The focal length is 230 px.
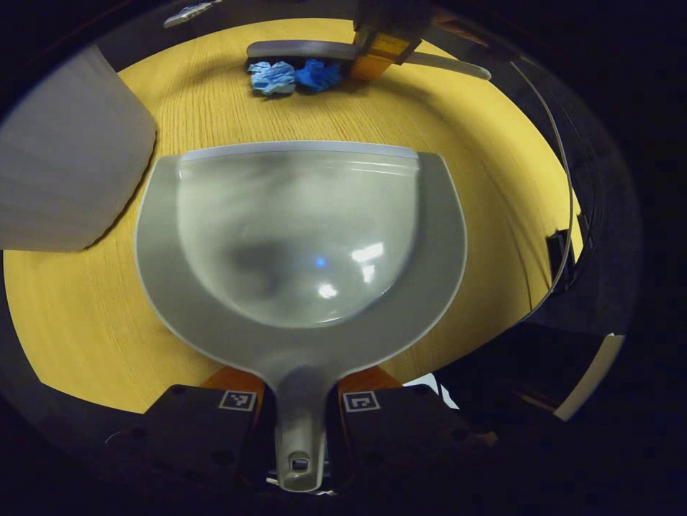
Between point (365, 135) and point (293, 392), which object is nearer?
point (293, 392)

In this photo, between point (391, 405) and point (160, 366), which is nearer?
point (391, 405)

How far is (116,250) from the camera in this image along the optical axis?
4.17 inches

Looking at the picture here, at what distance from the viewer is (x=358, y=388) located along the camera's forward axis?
0.275 feet

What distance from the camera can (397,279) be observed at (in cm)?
13.8

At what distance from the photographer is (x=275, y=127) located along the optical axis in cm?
13.2

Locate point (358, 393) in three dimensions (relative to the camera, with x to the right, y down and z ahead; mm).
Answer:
(9, 59, 75)

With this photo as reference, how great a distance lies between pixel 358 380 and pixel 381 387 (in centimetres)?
1.1

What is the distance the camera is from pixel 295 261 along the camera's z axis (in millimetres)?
128

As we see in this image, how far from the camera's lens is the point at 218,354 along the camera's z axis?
0.088 meters

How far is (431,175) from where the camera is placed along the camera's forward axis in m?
0.137

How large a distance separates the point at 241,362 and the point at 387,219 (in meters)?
0.122

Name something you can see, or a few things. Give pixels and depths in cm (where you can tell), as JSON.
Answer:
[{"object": "dustpan", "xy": [300, 244], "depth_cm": 12.9}, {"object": "yellow wood-grain worktop", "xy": [78, 322]}]

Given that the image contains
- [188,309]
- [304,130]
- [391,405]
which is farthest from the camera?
[304,130]

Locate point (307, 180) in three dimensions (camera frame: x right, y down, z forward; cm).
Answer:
(-2.0, -5.2, 12.7)

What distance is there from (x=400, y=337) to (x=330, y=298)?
0.155 feet

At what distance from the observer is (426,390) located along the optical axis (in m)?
0.074
